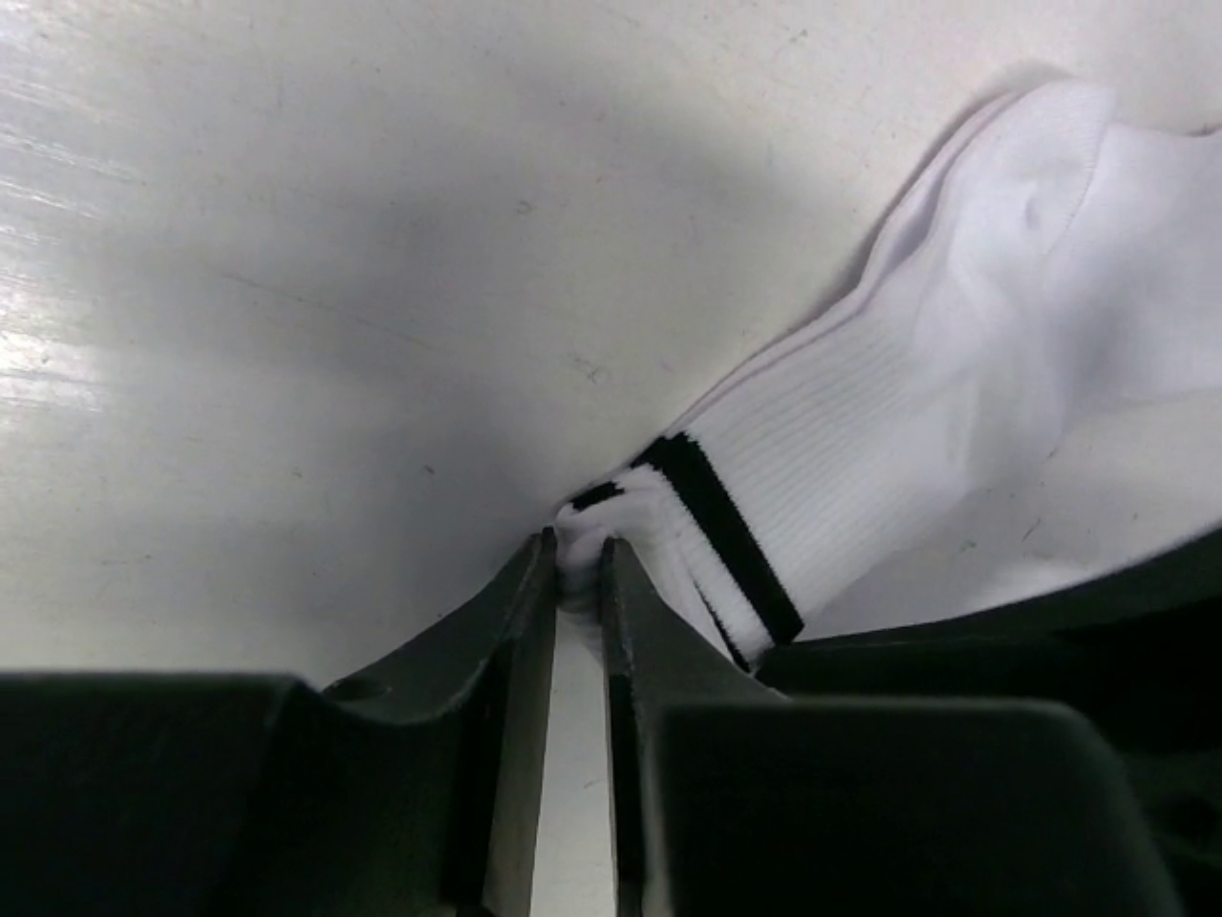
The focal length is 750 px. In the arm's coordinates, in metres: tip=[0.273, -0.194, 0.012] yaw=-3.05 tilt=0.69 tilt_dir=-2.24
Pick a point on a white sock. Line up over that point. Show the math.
White sock: at (1041, 285)
Spot straight below the gripper: (574, 547)
Offset right in the picture ~ 0.130 m
Offset up in the picture ~ 0.043 m
Picture right, in the arm's axes = (cos(yaw), sin(yaw)) = (cos(-3.05), sin(-3.05)) = (-0.996, -0.091)
Picture up, in the arm's axes = (-sin(yaw), cos(yaw)) = (0.091, -0.996)
Move = offset right * picture right + offset up * picture up = 0.130 * (-0.996, -0.091) + 0.043 * (0.091, -0.996) = (-0.126, -0.055) m
Goal = tip + move = (0.273, -0.194) + (-0.126, -0.055) = (0.147, -0.249) m
Distance to move = sqrt((-0.126)**2 + (-0.055)**2) = 0.137 m
Lined up before the move (within 0.02 m)? 0.137 >= 0.02, so no
